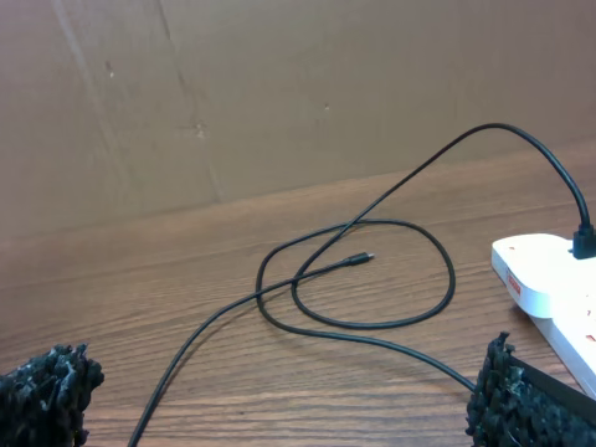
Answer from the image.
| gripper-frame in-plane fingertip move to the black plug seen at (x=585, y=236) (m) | right 0.20 / down 0.05 |
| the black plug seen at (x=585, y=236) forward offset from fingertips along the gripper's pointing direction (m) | 0.17 |
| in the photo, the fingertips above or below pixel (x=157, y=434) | above |
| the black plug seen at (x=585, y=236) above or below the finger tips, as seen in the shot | above |
